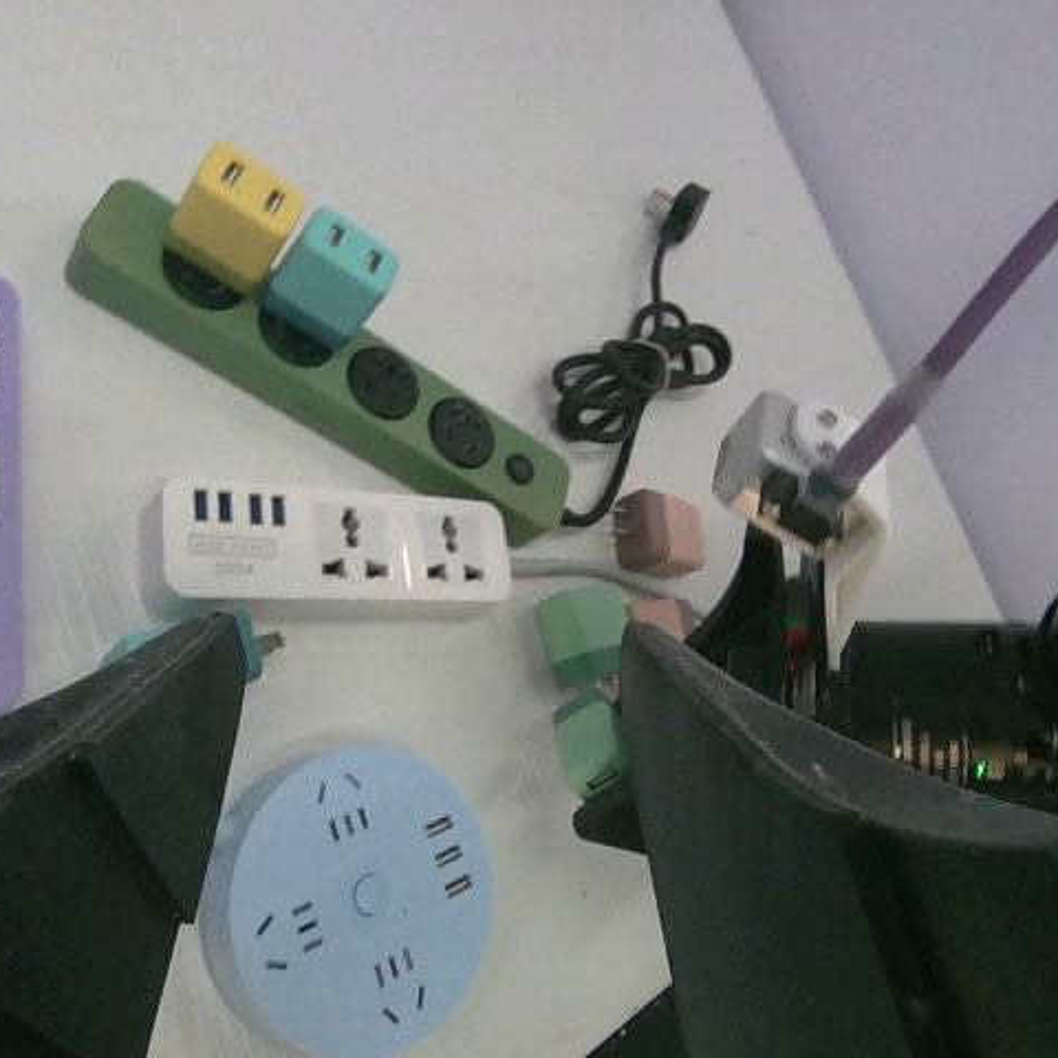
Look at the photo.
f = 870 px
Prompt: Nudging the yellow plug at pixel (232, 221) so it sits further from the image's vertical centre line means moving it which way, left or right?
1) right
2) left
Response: 2

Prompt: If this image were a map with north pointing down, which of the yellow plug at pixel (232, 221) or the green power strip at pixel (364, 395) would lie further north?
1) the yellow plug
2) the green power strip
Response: 2

